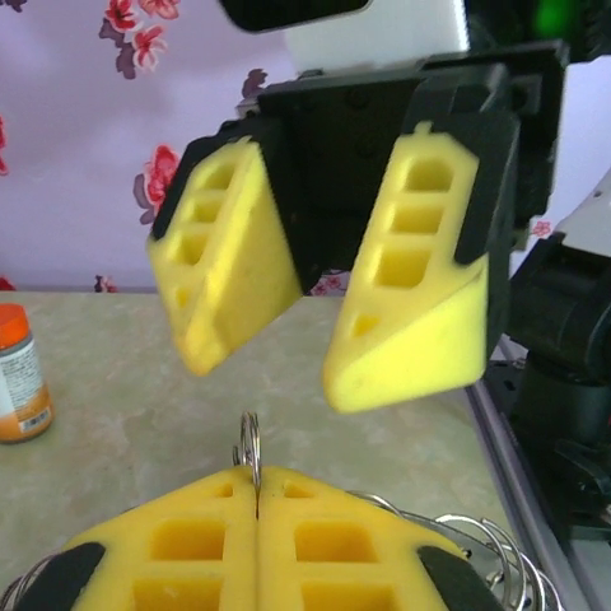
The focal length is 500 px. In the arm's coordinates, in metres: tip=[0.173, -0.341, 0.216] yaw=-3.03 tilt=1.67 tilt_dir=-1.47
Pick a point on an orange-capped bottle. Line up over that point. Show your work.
Orange-capped bottle: pixel (4, 373)
Spot straight below the gripper: below the image
Gap right in the image ≈ -0.210 m
Gap up in the image ≈ 0.258 m
Image right, in the arm's axes = (cos(yaw), sin(yaw)) = (cos(-3.03), sin(-3.03)) = (-0.994, -0.111)
Image up, in the arm's axes = (-sin(yaw), cos(yaw)) = (0.111, -0.994)
Move = gap right × image right + gap up × image up = -0.210 × (-0.994, -0.111) + 0.258 × (0.111, -0.994) = (0.237, -0.233) m
New position = tip + move = (0.173, -0.341) + (0.237, -0.233) = (0.410, -0.574) m
Length of the move = √(0.237² + (-0.233)²) = 0.332 m
Lined up before moving (within 0.02 m)? 0.332 ≥ 0.02, so no
